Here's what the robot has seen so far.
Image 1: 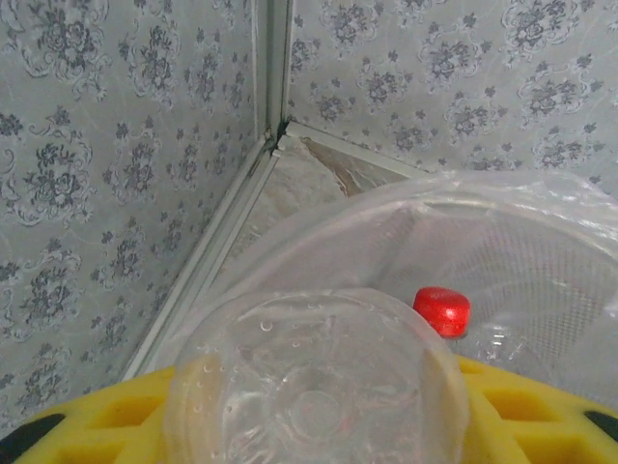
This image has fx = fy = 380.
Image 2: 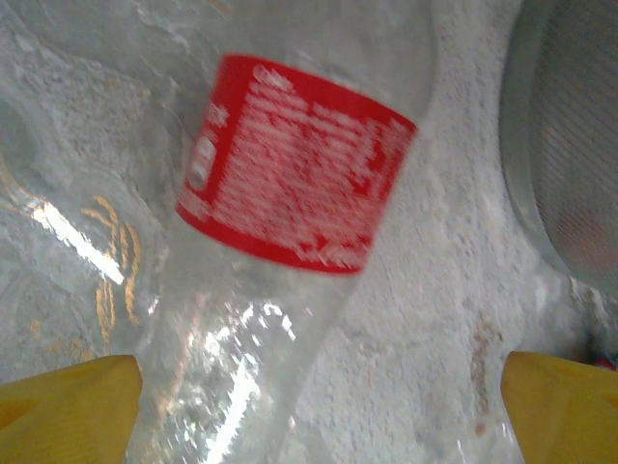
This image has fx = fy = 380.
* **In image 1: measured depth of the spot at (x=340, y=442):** 7 cm
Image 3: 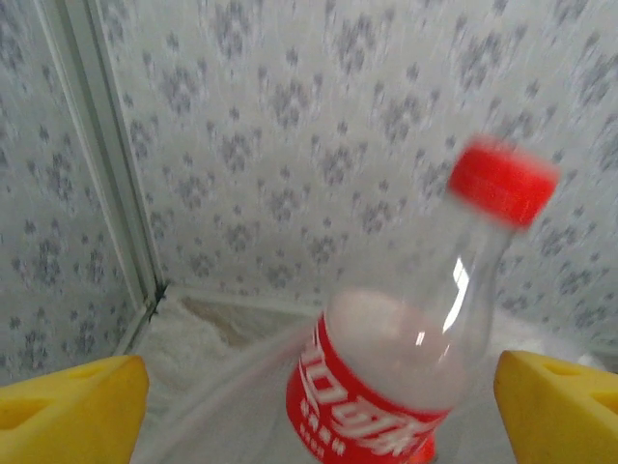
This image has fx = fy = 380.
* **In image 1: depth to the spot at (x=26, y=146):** 20 cm
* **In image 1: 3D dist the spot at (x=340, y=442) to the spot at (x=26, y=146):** 22 cm
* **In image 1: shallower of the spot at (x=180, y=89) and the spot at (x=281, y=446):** The spot at (x=281, y=446)
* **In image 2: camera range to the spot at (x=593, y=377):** 7 cm
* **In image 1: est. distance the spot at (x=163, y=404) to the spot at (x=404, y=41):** 44 cm
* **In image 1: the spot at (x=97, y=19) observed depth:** 21 cm
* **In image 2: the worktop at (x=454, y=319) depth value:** 20 cm
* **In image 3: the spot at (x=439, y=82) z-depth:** 36 cm
